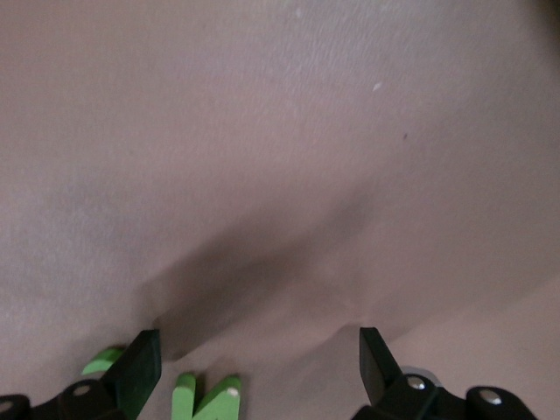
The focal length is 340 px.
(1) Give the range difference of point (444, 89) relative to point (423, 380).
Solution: 1.2 inches.
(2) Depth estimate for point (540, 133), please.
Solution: 5.5 inches.
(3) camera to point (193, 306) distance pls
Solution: 5.7 inches.
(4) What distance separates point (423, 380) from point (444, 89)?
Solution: 4.2 inches.
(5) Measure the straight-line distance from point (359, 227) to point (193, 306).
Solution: 3.1 inches.
